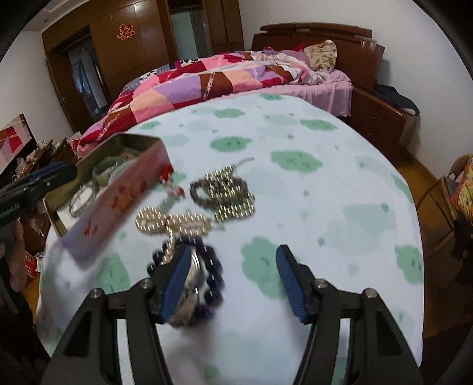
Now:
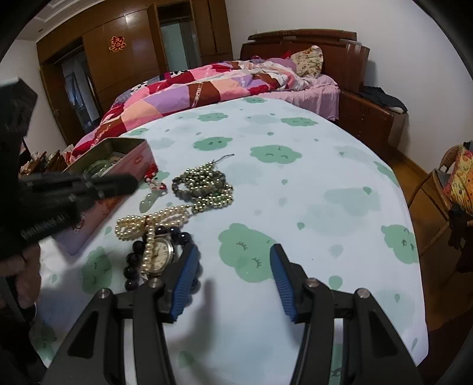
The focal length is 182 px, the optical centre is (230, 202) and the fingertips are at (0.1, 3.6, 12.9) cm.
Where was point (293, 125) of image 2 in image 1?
[313, 129]
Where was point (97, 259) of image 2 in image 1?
[113, 267]
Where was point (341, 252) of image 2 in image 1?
[357, 271]
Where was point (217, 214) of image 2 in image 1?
[239, 225]
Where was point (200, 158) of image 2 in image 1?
[218, 160]
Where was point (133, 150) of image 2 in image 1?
[147, 150]
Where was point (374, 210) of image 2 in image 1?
[389, 229]
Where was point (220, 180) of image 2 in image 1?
[241, 188]
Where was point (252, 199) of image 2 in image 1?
[274, 211]
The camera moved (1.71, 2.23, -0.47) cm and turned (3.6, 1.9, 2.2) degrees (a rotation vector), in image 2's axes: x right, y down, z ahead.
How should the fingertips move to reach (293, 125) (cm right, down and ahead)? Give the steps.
In image 1: (313, 129)
Lens distortion: too large to triangulate
Depth ≈ 29.0 cm
Right of the camera ≈ 11.2 cm
Down from the camera ≈ -13.6 cm
From the fingertips = (right, down, depth) - fingertips = (11.2, -13.6, 29.0) - (0.1, 3.6, 12.9) = (11.1, -17.2, 16.1) cm
Is that point where the fingertips would close? no
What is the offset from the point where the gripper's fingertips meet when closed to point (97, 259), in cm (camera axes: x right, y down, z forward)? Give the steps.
In image 1: (113, 267)
Lens distortion: significant, but it mostly cancels in the depth
With the camera's turn undone = (113, 267) rotated by (-3.6, -1.9, -2.2) degrees = (104, 287)
Parallax in y = 287 - 259 = 28 px
Pixels from centre = 287 - 202 = 85 px
Depth = (focal length · move down - pixels from centre · move ahead) / parallax = (182 · 2.23 - 85 · (-0.47)) / 28 = (405.86 - (-39.95)) / 28 = 445.81 / 28 = 15.9 cm
Right of the camera ≈ -15.2 cm
Down from the camera ≈ 6.6 cm
From the fingertips = (right, down, depth) - fingertips = (-15.2, 6.6, 15.9) - (0.1, 3.6, 12.9) = (-15.3, 3.0, 3.0) cm
Is that point where the fingertips would close? no
